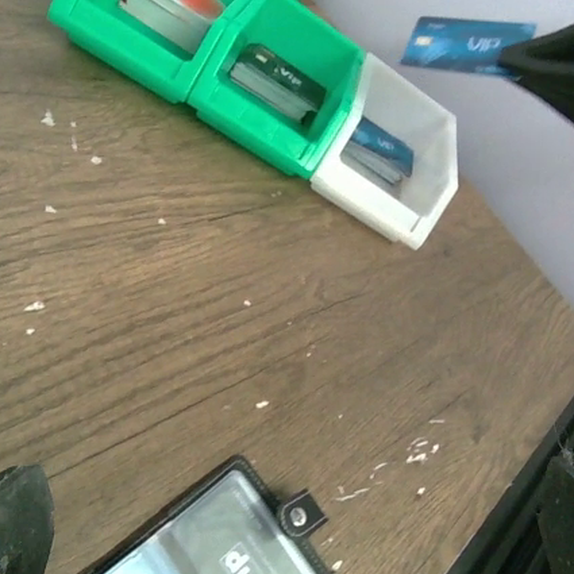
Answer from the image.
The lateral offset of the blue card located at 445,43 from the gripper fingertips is 11.1 cm right.
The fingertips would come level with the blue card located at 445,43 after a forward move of 35.8 cm.
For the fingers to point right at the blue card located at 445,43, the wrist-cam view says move up.
